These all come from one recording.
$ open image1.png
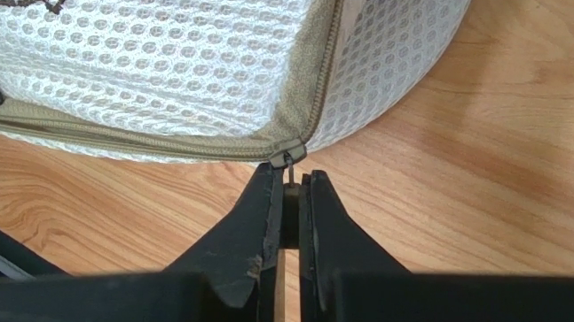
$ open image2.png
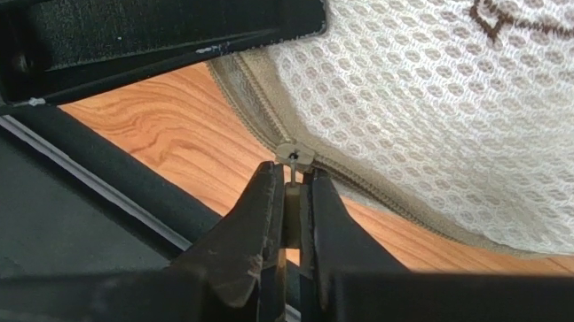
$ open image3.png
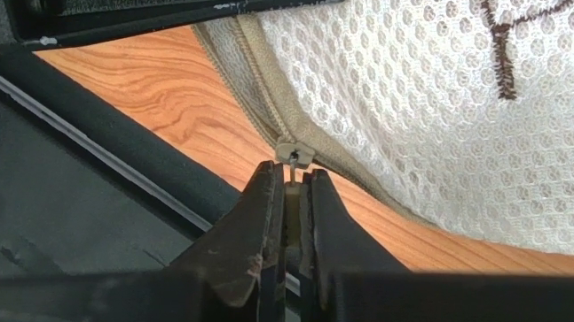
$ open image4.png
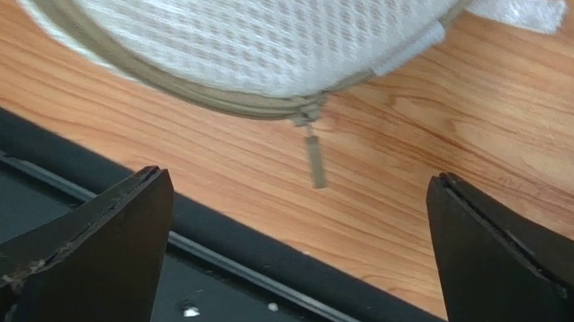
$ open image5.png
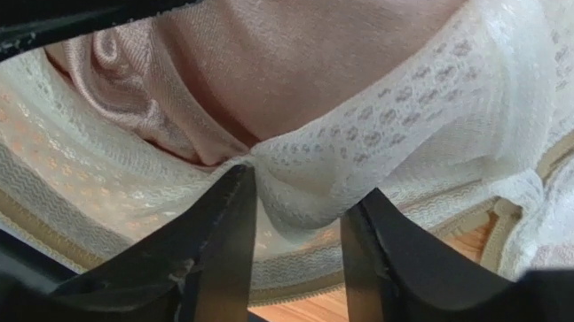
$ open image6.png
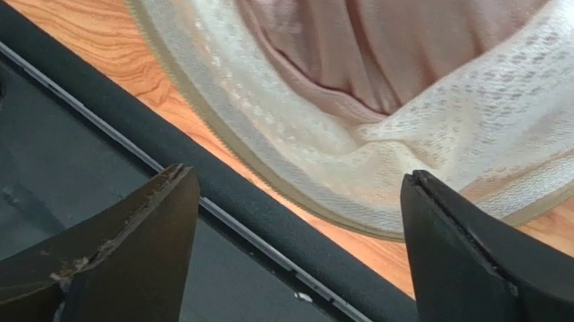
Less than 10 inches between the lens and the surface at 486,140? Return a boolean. true
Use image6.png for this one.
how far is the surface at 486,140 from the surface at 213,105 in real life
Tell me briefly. roughly 2.8 inches
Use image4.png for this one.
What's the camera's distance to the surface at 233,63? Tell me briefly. Somewhere near 6.6 inches.
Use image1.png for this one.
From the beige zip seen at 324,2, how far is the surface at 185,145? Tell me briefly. ~2.2 inches
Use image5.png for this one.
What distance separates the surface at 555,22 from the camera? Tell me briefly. Looks like 4.1 inches.
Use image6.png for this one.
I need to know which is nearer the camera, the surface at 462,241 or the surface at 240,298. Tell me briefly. The surface at 462,241.
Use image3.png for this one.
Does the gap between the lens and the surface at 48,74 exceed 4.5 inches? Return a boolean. true
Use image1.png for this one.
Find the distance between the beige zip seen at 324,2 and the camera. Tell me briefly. Somewhere near 4.7 inches.
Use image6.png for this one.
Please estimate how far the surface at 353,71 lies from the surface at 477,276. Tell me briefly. I get 2.8 inches.
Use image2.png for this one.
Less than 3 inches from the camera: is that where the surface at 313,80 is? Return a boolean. false
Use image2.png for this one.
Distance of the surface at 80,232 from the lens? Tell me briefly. I'd say 10.1 inches.
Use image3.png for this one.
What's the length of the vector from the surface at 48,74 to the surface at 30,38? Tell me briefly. Estimated: 5.7 inches.
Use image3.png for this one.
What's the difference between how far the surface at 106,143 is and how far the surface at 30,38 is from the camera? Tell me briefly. By about 5.1 inches.
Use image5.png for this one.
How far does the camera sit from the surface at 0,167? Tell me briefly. It's 5.1 inches away.
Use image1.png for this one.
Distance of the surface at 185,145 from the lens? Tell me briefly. 5.9 inches or so.
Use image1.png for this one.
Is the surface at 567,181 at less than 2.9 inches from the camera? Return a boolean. false
